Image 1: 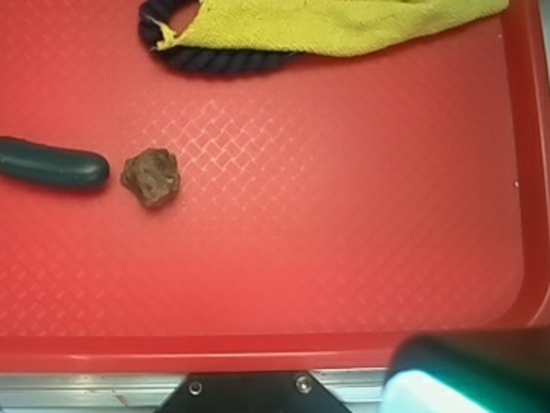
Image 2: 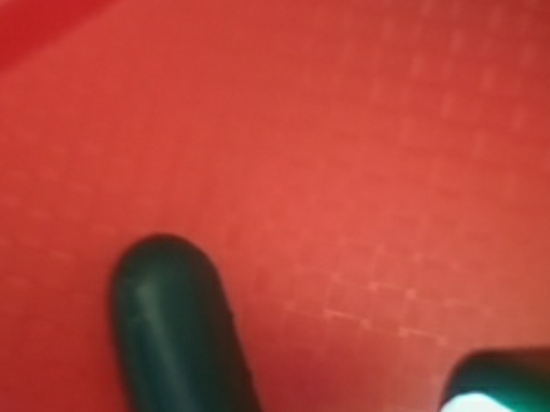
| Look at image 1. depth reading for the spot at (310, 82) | 30.9 centimeters |
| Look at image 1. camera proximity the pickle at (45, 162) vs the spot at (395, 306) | the pickle at (45, 162) |
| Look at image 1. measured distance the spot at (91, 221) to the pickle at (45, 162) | 4.2 centimeters |
